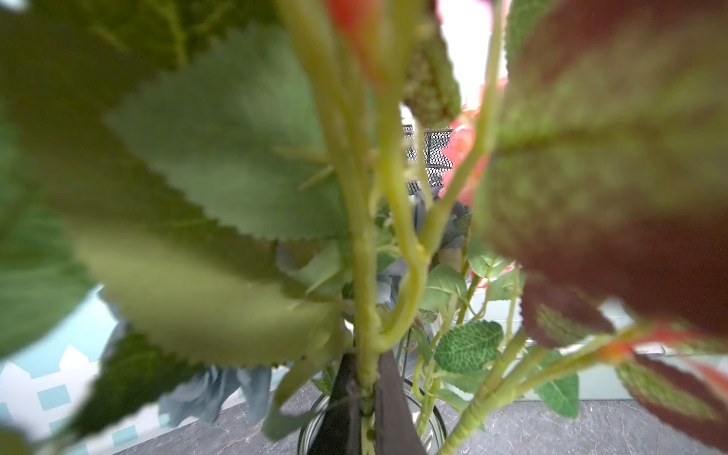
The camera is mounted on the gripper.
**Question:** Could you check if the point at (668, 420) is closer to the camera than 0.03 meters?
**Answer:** nope

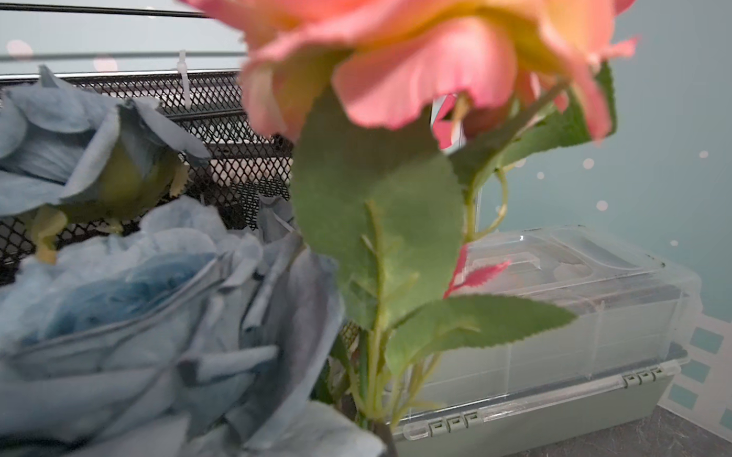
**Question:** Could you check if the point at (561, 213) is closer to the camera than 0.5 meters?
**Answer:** nope

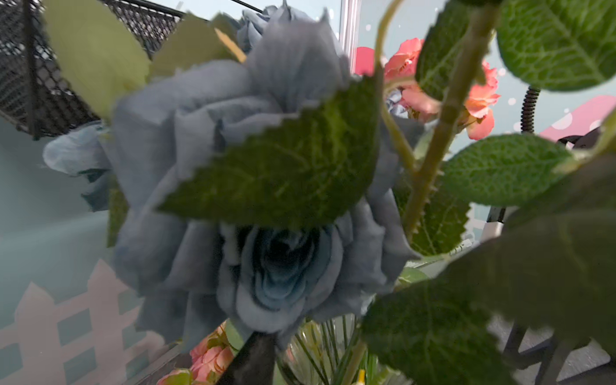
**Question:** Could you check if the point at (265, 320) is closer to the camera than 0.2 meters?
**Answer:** yep

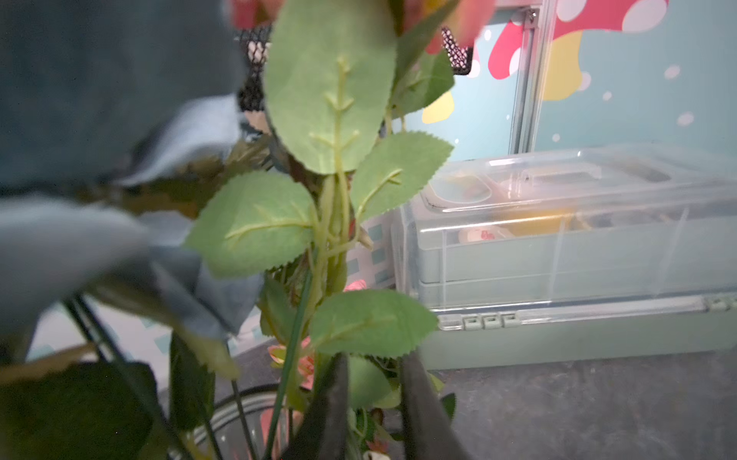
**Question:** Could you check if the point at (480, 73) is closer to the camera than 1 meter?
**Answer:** yep

